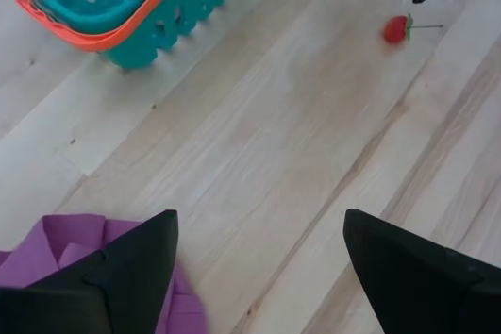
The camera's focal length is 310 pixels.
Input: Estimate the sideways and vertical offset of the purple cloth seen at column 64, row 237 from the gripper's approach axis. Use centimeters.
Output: 13.8 to the left; 6.7 down
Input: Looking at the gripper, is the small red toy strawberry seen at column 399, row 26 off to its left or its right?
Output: right
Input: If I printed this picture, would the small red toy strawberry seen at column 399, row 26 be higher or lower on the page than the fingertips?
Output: higher
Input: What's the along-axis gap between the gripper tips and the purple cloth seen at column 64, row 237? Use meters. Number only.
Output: 0.099
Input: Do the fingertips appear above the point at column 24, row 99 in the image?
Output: no
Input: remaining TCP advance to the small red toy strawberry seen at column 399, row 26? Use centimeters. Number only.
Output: 25.5
